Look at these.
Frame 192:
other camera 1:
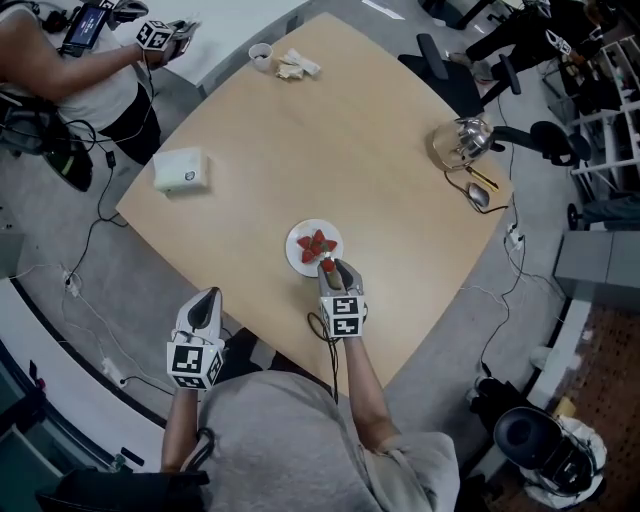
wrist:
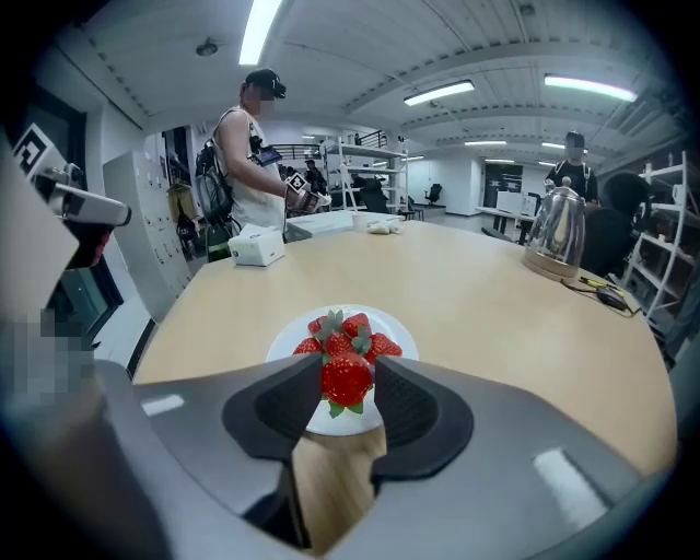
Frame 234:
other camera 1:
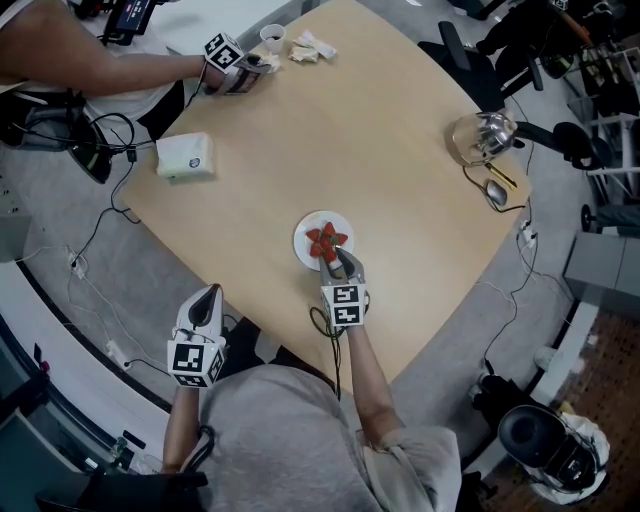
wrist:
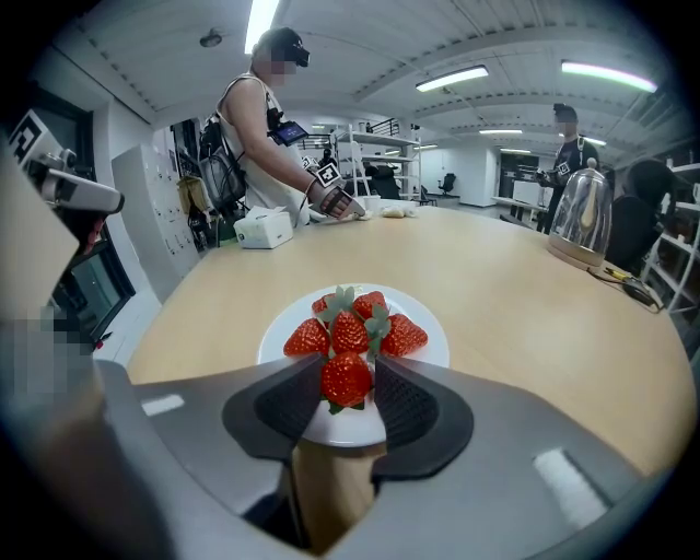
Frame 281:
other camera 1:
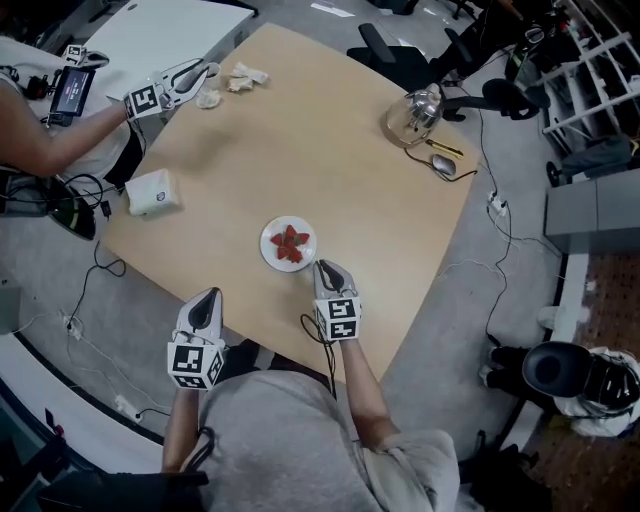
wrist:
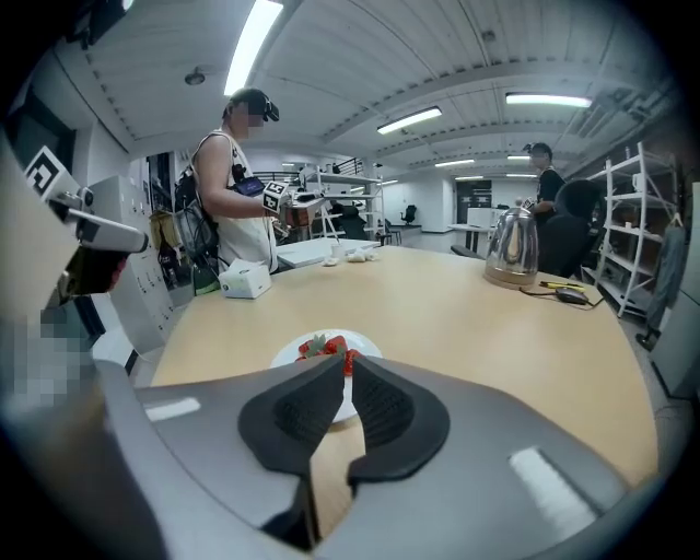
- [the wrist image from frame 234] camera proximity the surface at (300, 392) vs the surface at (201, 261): The surface at (300, 392)
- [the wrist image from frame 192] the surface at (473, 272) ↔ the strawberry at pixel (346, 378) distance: 33.5 centimeters
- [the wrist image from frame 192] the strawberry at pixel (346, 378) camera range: 9.6 centimeters
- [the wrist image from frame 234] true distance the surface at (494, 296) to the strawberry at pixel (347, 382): 19.0 centimeters
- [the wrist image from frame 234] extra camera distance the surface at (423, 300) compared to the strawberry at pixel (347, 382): 7.9 centimeters
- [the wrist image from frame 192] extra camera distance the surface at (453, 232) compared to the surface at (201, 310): 34.8 centimeters
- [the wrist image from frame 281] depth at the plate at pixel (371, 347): 22.4 centimeters
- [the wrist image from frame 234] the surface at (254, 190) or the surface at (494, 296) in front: The surface at (494, 296)
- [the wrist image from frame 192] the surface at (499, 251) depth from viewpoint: 39.6 centimeters
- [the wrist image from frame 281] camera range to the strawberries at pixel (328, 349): 20.7 centimeters
